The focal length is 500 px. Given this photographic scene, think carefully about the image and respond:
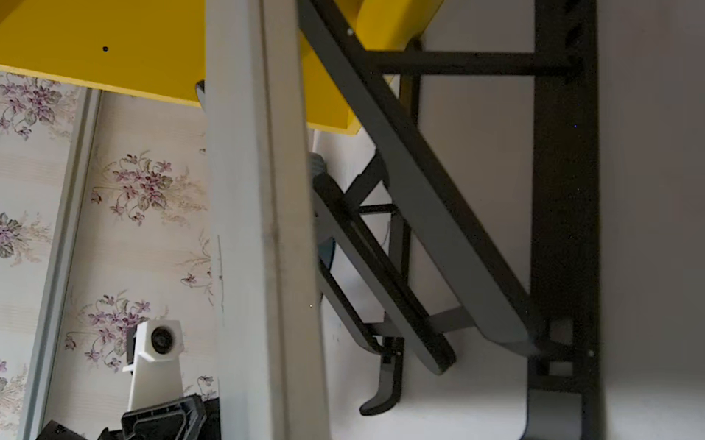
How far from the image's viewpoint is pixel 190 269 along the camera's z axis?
0.814 m

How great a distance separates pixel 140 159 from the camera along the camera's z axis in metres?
0.829

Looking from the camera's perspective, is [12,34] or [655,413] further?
[12,34]

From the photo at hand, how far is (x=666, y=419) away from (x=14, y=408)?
854 millimetres

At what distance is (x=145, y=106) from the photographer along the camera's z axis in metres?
0.851

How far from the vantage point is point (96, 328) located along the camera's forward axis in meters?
0.752

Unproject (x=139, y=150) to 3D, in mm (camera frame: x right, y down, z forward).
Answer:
(-374, -112, 832)

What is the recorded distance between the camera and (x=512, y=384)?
205mm

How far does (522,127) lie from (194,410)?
9.99 inches

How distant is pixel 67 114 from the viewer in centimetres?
80.9

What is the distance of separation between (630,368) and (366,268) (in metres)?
0.121

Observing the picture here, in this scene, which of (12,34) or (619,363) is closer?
(619,363)

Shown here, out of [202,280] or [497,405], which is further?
[202,280]

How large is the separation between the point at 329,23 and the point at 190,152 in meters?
0.743

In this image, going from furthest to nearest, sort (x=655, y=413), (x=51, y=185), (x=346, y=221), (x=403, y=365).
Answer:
1. (x=51, y=185)
2. (x=403, y=365)
3. (x=346, y=221)
4. (x=655, y=413)

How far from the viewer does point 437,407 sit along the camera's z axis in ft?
0.860

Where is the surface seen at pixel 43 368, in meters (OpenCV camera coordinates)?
(-0.477, 0.213, 0.691)

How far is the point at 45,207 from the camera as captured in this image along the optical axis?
0.769 metres

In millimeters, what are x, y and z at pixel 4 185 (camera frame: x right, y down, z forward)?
(-579, -54, 758)

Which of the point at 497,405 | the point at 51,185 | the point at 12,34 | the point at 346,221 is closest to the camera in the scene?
the point at 497,405

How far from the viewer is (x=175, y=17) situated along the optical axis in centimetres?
51.8

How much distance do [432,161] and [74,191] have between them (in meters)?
0.761

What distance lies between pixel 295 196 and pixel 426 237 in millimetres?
120
